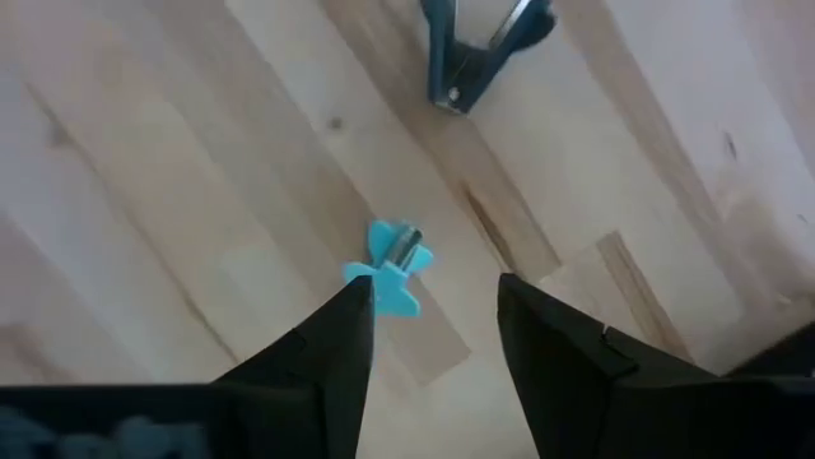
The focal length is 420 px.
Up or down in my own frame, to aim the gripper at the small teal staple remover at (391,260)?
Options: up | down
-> down
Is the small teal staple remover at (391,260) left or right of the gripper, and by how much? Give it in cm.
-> 1.7 cm left.
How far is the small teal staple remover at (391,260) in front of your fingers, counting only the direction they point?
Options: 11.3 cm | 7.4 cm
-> 7.4 cm
